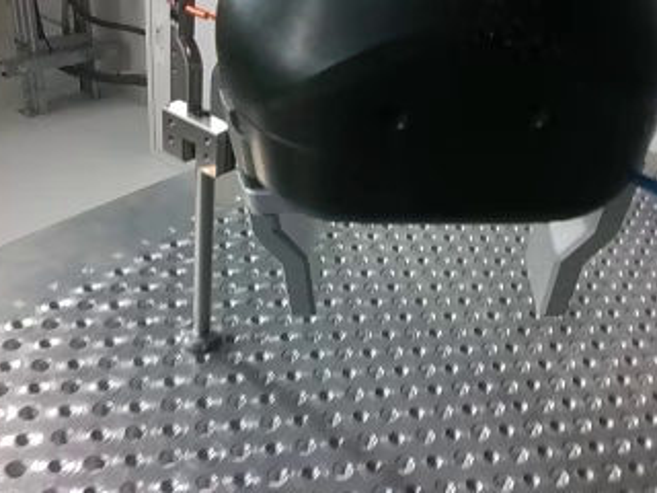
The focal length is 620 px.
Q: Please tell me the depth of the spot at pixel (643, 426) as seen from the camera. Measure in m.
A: Roughly 0.31 meters.
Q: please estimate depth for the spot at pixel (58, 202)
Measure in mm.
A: 1629 millimeters from the camera.
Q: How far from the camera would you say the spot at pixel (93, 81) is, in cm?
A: That's 211 centimeters.
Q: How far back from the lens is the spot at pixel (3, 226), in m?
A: The spot at pixel (3, 226) sits about 1.52 meters away.
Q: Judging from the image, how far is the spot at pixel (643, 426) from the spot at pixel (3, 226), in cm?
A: About 152 centimeters.
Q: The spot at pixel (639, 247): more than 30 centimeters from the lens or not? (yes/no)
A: yes
